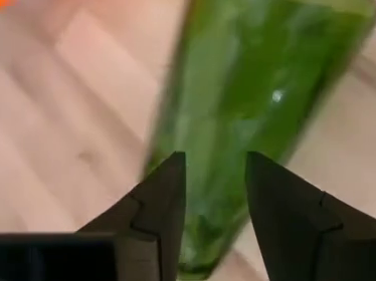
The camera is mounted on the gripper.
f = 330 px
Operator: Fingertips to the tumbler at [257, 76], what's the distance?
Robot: 4.8 cm, roughly.
